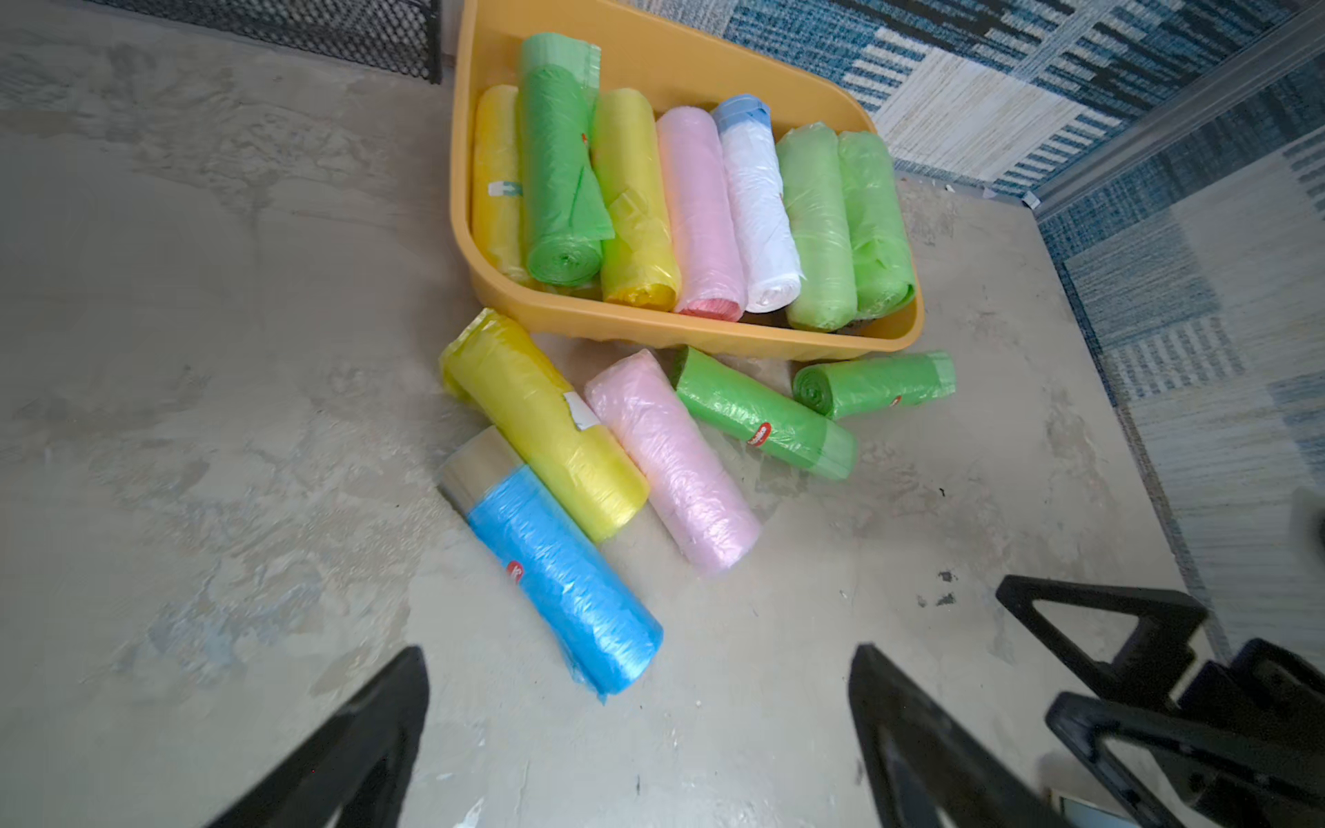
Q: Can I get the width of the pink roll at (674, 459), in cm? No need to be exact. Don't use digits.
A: Four centimetres
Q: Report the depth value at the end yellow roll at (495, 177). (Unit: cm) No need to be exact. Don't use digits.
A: Twenty-nine centimetres
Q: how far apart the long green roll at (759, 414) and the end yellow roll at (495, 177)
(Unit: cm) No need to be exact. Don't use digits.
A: Twenty-two centimetres
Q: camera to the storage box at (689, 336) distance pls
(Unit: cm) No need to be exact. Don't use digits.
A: Twenty-nine centimetres
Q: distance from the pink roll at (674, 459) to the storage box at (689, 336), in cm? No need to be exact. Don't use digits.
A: Seven centimetres
